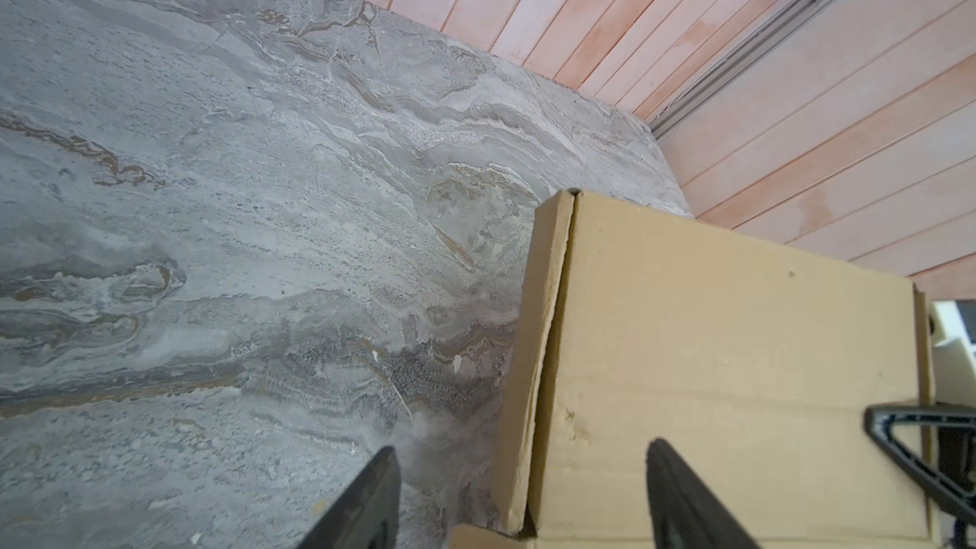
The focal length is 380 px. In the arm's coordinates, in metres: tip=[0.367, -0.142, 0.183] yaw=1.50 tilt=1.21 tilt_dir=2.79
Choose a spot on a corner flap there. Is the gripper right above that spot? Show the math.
Corner flap there: at (554, 213)
Where the gripper would land: (326, 517)
Gap right in the picture ≈ 0.045 m
Gap up in the picture ≈ 0.121 m
Picture right, in the arm's axes = (cos(yaw), sin(yaw)) = (cos(1.50), sin(1.50)) = (0.071, 0.997)
Picture up, in the arm's axes = (-sin(yaw), cos(yaw)) = (-0.997, 0.071)
Move = gap right · picture right + gap up · picture up = 0.045 · (0.071, 0.997) + 0.121 · (-0.997, 0.071) = (-0.117, 0.053) m
Goal = tip + move = (0.367, -0.142) + (-0.117, 0.053) = (0.250, -0.089) m
Distance to move = √((-0.117)² + 0.053²) = 0.128 m
Lined up (within 0.02 m)? 0.128 ≥ 0.02, so no
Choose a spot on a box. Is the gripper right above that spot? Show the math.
Box: at (701, 336)
Where the gripper would land: (326, 517)
Gap right in the picture ≈ 0.143 m
Gap up in the picture ≈ 0.076 m
Picture right, in the arm's axes = (cos(yaw), sin(yaw)) = (cos(1.50), sin(1.50)) = (0.071, 0.997)
Picture up, in the arm's axes = (-sin(yaw), cos(yaw)) = (-0.997, 0.071)
Move = gap right · picture right + gap up · picture up = 0.143 · (0.071, 0.997) + 0.076 · (-0.997, 0.071) = (-0.066, 0.148) m
Goal = tip + move = (0.367, -0.142) + (-0.066, 0.148) = (0.301, 0.006) m
Distance to move = √((-0.066)² + 0.148²) = 0.162 m
Lined up (within 0.02 m)? 0.162 ≥ 0.02, so no
